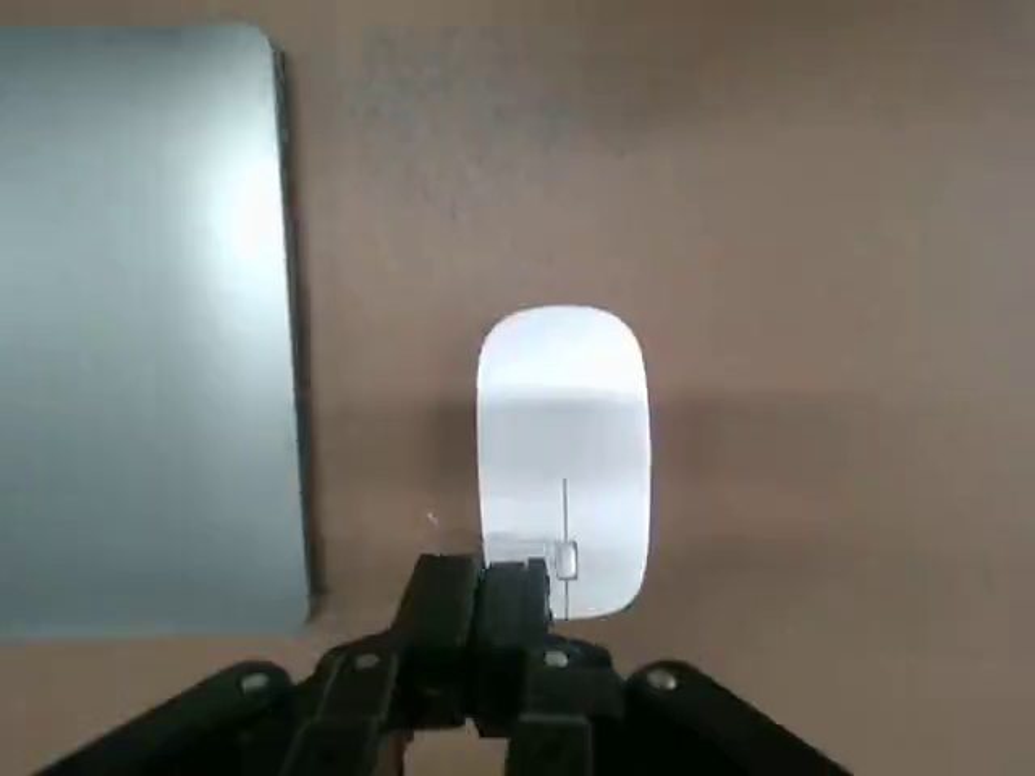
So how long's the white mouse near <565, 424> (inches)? About 4.3 inches, I think.
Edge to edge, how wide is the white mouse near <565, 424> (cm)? Something like 5.9 centimetres.
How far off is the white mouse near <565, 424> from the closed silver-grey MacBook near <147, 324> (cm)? Around 14.9 centimetres, point to point.
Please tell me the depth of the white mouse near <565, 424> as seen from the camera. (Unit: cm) Maybe 21.3 centimetres.
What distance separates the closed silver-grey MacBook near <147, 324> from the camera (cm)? Somewhere near 21.6 centimetres.
